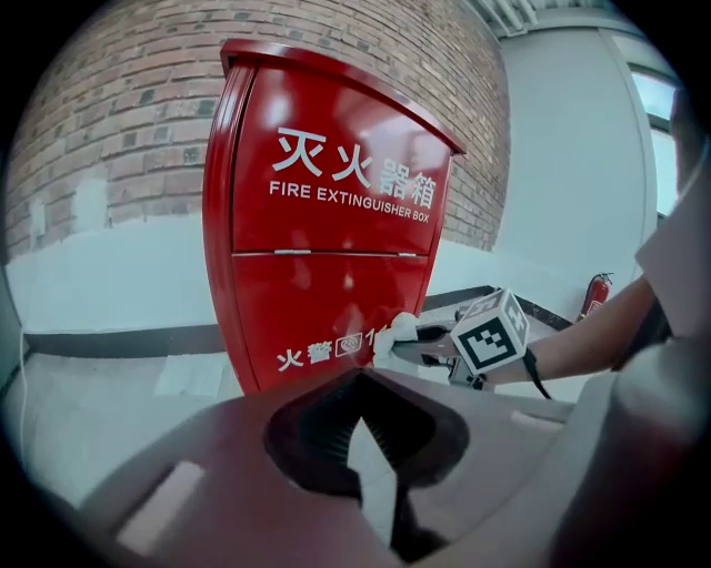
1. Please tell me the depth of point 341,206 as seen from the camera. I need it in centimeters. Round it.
Around 17 cm.
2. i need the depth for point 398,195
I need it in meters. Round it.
About 0.20 m from the camera.
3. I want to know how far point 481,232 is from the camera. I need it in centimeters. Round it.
It's about 90 cm away.
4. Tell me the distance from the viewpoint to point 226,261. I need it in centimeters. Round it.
It's about 13 cm away.
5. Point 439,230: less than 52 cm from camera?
yes
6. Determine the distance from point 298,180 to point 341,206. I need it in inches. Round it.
roughly 2 in
